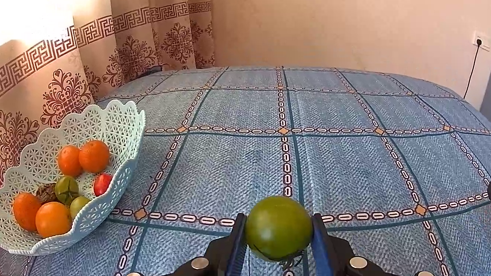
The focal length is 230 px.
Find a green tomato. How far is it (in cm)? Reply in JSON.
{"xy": [279, 227], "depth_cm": 10.1}
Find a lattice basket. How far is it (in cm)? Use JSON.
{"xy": [118, 125], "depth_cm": 22.3}
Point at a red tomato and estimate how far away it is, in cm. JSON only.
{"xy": [102, 182], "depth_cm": 16.1}
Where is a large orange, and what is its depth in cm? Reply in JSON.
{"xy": [93, 157], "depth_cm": 18.4}
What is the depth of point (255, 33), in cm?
95.7
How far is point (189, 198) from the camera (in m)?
0.18
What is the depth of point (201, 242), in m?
0.16
